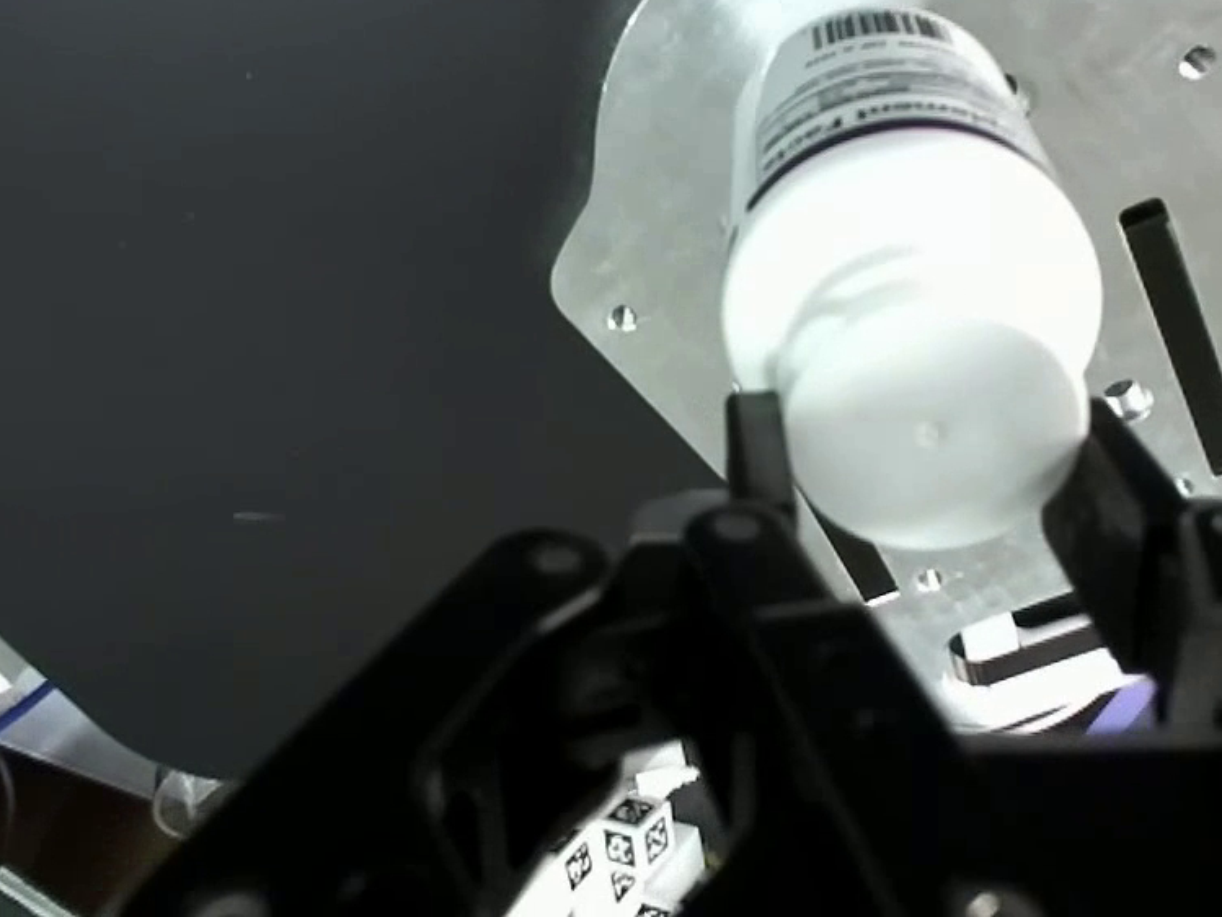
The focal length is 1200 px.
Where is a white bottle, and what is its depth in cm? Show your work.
Position in the image: (909, 270)
Edges: (728, 265), (1102, 294)
Apparent span = √((1102 - 728)² + (294 - 265)²) = 375 px
Real span ≈ 5.3 cm
Distance from the camera = focal length × real span / apparent span = 1200 × 5.3 / 375 = 17.0 cm
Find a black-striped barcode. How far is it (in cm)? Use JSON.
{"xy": [852, 25], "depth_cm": 21.5}
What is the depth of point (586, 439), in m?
0.37
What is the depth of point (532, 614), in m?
0.11
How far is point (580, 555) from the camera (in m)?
0.12
